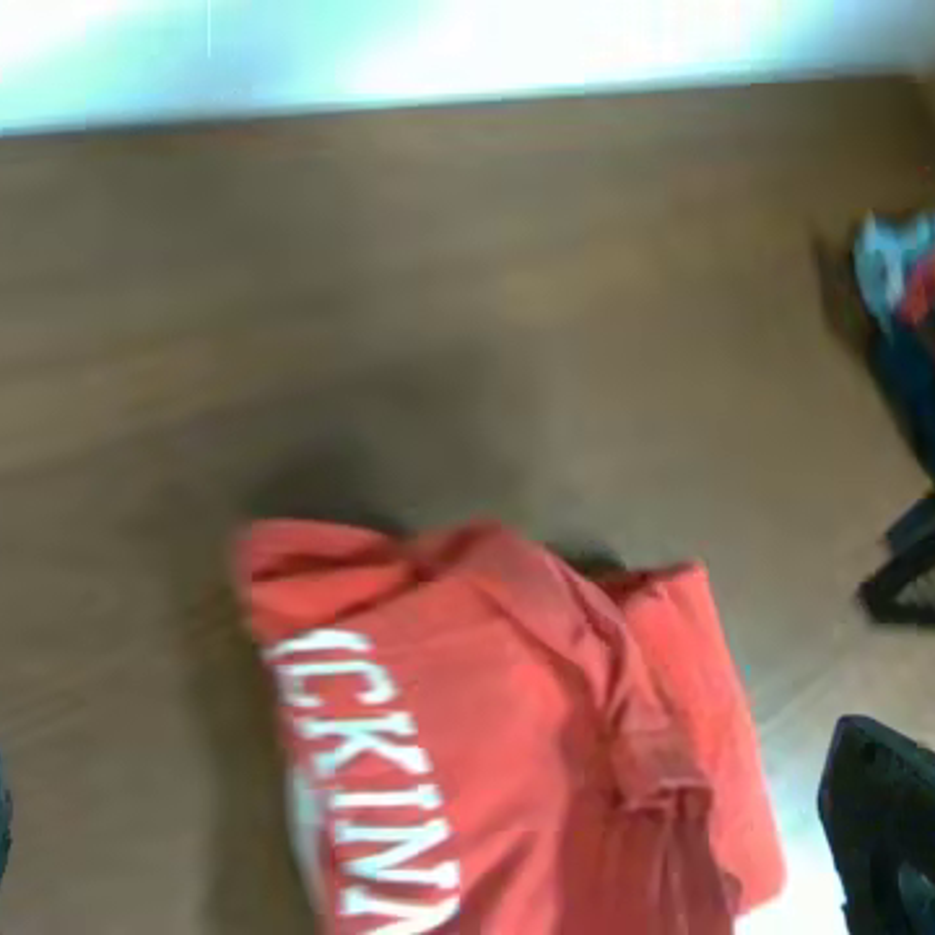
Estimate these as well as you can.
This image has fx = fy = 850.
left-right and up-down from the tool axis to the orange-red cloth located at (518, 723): Right 4.1 centimetres, down 17.5 centimetres
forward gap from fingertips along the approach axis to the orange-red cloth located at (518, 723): 19.6 centimetres
